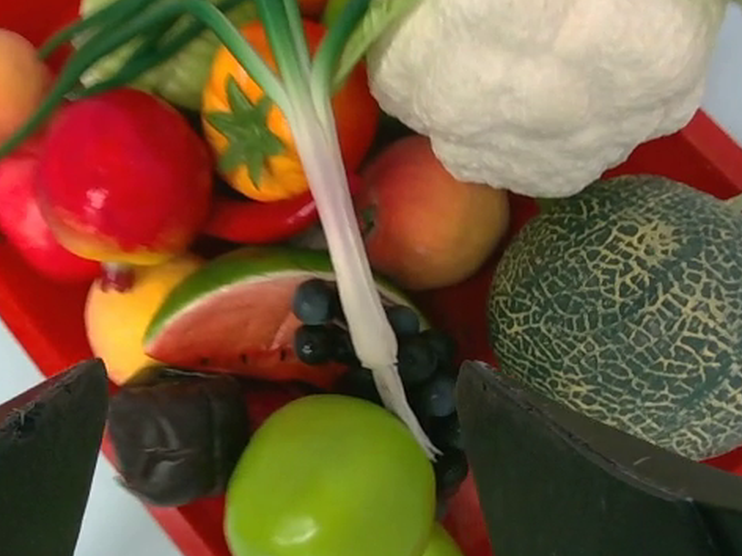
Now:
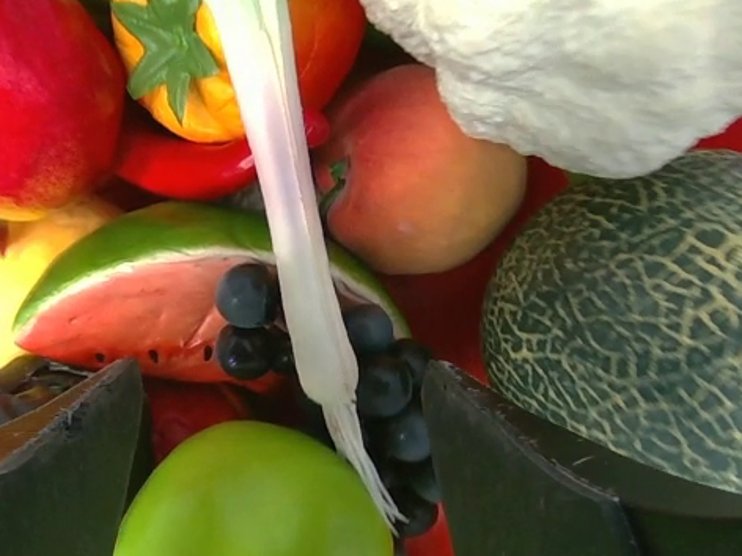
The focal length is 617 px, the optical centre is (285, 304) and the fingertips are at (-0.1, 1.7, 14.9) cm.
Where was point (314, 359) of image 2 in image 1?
[365, 336]
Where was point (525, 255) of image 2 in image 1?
[510, 260]
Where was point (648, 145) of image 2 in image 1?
[571, 171]
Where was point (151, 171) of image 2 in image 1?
[233, 226]
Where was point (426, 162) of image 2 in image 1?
[431, 201]
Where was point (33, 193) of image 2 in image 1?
[161, 242]
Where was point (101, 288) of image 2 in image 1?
[208, 305]
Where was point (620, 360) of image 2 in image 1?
[578, 319]
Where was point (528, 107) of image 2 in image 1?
[491, 155]
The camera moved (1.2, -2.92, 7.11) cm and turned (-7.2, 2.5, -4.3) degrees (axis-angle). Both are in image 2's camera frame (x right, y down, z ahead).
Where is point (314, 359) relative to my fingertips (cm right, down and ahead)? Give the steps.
Match in image 1: (365, 336)
Lens distortion: small
With the camera's turn undone = (365, 336) rotated by (7.2, -2.5, 4.3) degrees = (338, 263)
Shift in y = 263 - 359 = -96 px
Pixels from centre = 263 - 304 = -41 px
Depth = (focal length * move down - pixels from centre * move ahead) / shift = (617 * (-2.92) - (-41) * 7.11) / (-96) = (-1801.64 - (-291.51)) / (-96) = -1510.13 / (-96) = 15.7 cm
Right of the camera = (x - centre x) * depth / focal length = (314 - 285) * 15.7 / 617 = 0.7 cm
Down from the camera = (y - centre y) * depth / focal length = (359 - 304) * 15.7 / 617 = 1.4 cm
Offset = (right, down, depth) - fingertips = (0.7, 1.4, 15.7) - (-0.1, 1.7, 14.9) = (0.8, -0.3, 0.8) cm
Would closing now pinch that exact spot? maybe
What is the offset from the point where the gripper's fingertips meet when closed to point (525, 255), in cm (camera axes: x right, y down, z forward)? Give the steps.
Match in image 1: (510, 260)
Lens distortion: small
With the camera's turn undone = (510, 260) rotated by (7.2, -2.5, 4.3) degrees = (489, 198)
Shift in y = 198 - 255 = -57 px
Pixels from centre = 198 - 304 = -106 px
Depth = (focal length * move down - pixels from centre * move ahead) / shift = (617 * (-2.92) - (-106) * 7.11) / (-57) = (-1801.64 - (-753.66)) / (-57) = -1047.98 / (-57) = 18.4 cm
Right of the camera = (x - centre x) * depth / focal length = (525 - 285) * 18.4 / 617 = 7.2 cm
Down from the camera = (y - centre y) * depth / focal length = (255 - 304) * 18.4 / 617 = -1.5 cm
Offset = (right, down, depth) - fingertips = (7.2, -1.5, 18.4) - (-0.1, 1.7, 14.9) = (7.3, -3.2, 3.5) cm
Would closing now pinch that exact spot? no
